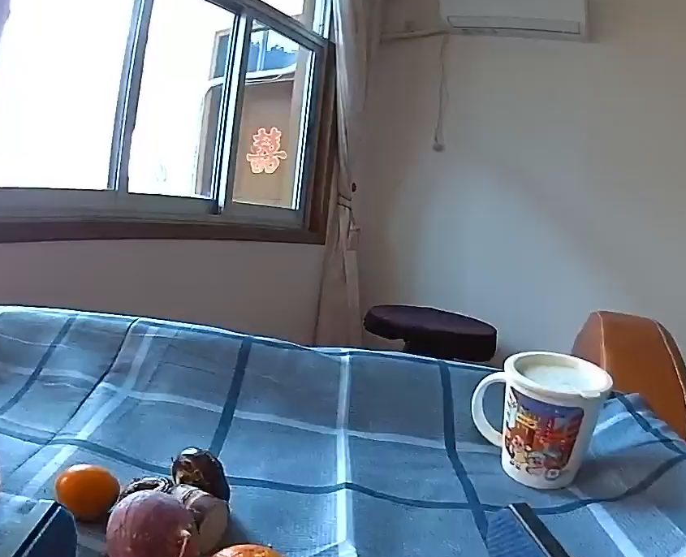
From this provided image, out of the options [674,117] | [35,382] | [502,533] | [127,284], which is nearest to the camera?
[502,533]

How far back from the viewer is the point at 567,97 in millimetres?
2235

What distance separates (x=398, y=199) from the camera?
2683mm

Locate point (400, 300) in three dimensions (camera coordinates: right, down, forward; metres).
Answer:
(0.311, 0.116, 2.683)

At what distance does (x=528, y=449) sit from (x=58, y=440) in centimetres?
38.2

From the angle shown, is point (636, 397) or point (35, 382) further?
point (636, 397)

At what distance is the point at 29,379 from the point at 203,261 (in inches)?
57.06

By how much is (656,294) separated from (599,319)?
3.283ft

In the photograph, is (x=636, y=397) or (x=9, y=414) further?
(x=636, y=397)

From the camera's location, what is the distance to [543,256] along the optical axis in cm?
233.1

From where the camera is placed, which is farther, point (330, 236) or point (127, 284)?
point (330, 236)

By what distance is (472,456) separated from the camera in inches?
16.73

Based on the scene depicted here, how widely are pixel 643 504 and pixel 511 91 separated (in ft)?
8.016

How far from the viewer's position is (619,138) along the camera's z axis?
2119mm

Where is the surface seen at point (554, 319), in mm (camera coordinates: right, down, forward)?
(1045, 168, 2305)

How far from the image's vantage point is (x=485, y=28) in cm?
238.1

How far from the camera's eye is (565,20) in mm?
2081

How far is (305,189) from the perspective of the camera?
96.41 inches

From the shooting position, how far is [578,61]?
2185 mm

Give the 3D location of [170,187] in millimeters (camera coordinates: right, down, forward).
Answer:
(-638, -361, 1794)

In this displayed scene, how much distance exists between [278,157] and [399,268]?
865 millimetres

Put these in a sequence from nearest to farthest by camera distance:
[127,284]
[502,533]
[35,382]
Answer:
[502,533] → [35,382] → [127,284]

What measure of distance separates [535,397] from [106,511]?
1.050 feet
